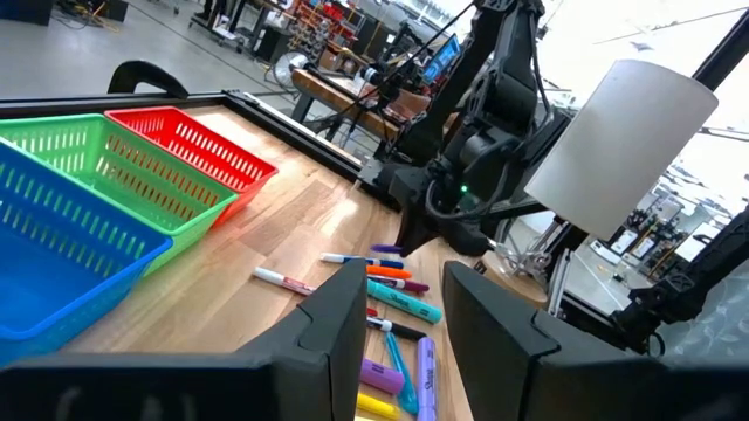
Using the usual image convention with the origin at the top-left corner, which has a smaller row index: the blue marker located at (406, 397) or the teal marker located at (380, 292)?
the teal marker
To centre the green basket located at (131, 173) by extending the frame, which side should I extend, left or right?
left
